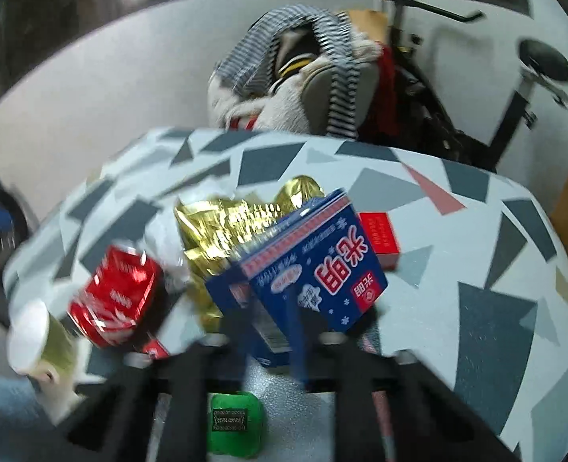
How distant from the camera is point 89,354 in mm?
161

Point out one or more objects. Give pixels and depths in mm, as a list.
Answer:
- blue carton (310, 264): 134 mm
- small red box (378, 234): 212 mm
- green packet (234, 421): 113 mm

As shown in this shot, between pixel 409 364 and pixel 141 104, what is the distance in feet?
3.845

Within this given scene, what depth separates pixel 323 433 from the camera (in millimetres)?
119

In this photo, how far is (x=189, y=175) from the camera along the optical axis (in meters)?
0.378

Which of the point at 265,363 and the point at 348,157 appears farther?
the point at 348,157

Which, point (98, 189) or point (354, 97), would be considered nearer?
point (98, 189)

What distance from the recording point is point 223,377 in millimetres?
64

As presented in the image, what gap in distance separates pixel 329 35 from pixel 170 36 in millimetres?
677

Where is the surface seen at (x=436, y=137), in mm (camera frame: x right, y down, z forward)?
(478, -288, 615)

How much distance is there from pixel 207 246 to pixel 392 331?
0.152m

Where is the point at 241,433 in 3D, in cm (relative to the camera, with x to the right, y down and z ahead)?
(-2.3, 12.1, 10.8)

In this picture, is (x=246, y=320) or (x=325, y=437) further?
(x=325, y=437)

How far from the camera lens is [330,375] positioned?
0.066 m

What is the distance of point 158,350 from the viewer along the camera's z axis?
0.161 m

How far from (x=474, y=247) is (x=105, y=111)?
1.254m

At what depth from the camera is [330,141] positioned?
418 millimetres

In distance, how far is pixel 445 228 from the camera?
238 millimetres
